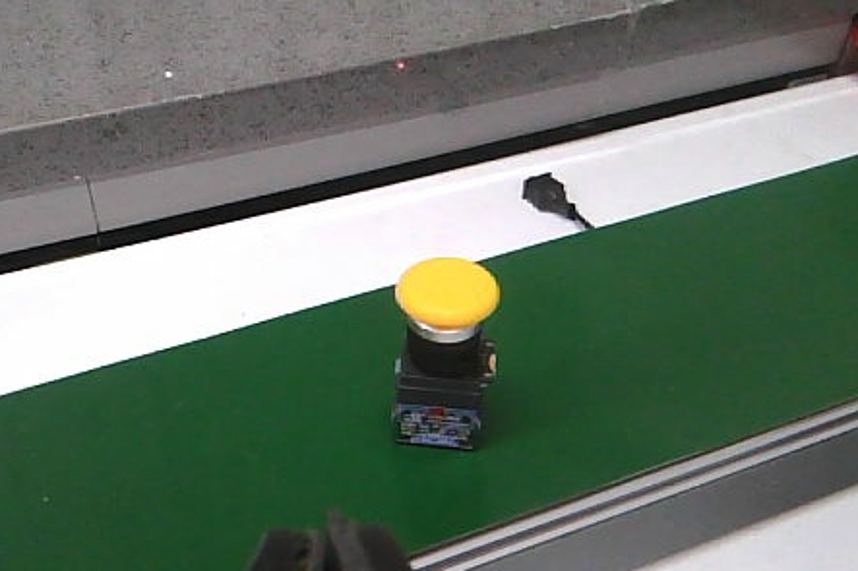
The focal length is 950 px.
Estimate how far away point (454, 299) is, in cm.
33.9
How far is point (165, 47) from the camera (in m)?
0.605
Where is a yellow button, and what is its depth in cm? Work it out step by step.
Pixel: (440, 291)
Endpoints: (396, 293), (498, 293)
Size in pixels = 498 − 396 = 102 px
Real size ≈ 3.7 cm
Distance = focal length × real size ÷ size in pixels = 950 × 3.7 ÷ 102 = 34.5 cm
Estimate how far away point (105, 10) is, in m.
0.649
